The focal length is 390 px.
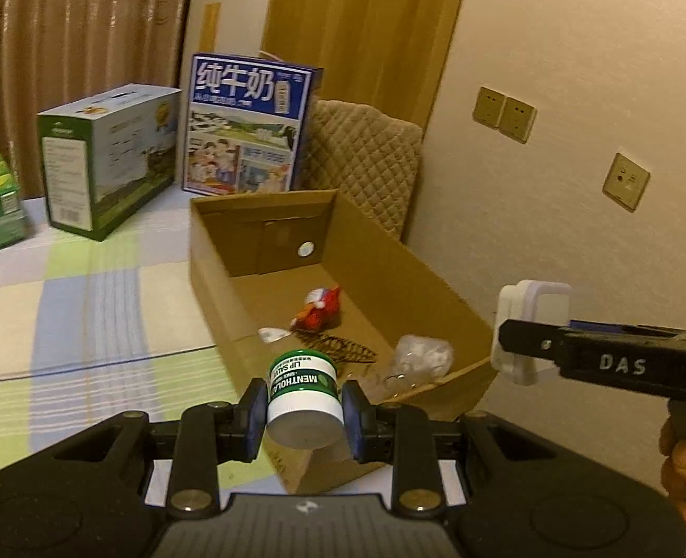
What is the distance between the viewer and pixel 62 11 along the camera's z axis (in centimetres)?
85.6

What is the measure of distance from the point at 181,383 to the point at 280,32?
26.23 inches

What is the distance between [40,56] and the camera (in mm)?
926

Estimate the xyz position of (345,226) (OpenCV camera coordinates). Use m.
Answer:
(0.004, -0.073, 0.543)

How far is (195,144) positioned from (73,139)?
0.26 metres

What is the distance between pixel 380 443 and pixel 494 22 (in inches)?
39.57

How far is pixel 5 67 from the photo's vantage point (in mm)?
818

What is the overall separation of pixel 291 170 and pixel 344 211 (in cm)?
19.6

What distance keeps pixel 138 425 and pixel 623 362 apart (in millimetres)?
168

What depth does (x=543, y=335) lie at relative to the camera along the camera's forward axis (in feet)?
0.61

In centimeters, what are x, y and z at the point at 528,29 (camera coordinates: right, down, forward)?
(43.8, -56.8, 68.5)

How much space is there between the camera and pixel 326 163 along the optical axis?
83.2 cm

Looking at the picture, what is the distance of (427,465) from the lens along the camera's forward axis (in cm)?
7.2

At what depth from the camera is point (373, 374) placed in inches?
17.72

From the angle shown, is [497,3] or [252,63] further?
[497,3]

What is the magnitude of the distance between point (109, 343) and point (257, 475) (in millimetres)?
230

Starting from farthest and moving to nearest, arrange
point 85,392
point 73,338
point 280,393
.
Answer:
point 73,338 → point 85,392 → point 280,393

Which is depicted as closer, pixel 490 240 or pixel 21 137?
pixel 490 240

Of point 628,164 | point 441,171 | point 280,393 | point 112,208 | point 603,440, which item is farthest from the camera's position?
point 441,171

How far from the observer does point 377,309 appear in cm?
51.0

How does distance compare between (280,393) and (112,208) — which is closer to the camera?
(280,393)

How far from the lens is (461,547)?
4.8 centimetres

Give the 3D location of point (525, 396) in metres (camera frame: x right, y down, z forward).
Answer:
(0.450, 0.278, 0.849)
